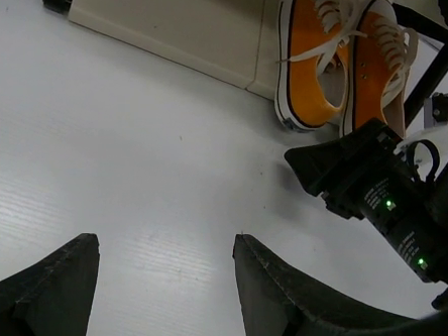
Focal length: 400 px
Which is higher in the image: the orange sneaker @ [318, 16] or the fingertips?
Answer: The orange sneaker @ [318, 16] is higher in the image.
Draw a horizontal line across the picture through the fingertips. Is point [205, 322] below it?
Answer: Yes.
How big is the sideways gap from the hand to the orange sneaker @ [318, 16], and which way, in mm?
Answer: 174 millimetres to the right or so.
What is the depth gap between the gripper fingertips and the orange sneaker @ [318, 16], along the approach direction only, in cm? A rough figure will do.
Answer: Something like 39 centimetres.
